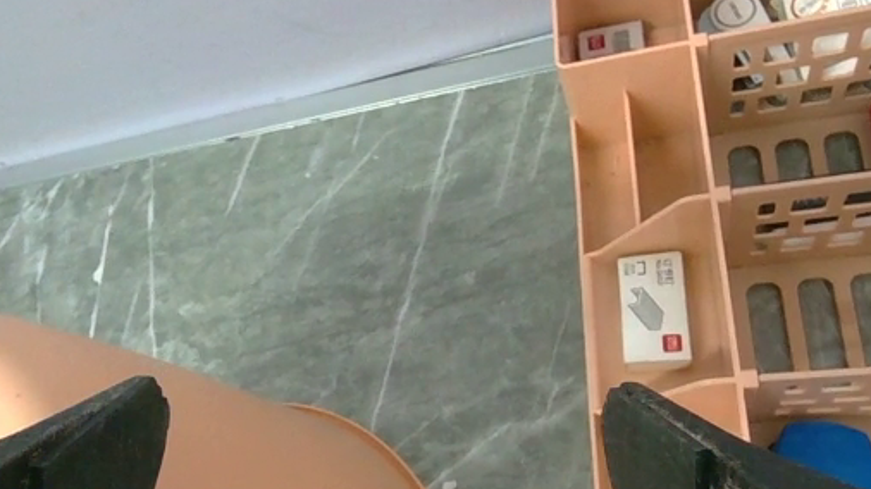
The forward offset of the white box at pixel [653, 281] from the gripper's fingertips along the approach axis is 15.7 centimeters.
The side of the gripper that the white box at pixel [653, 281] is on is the right.
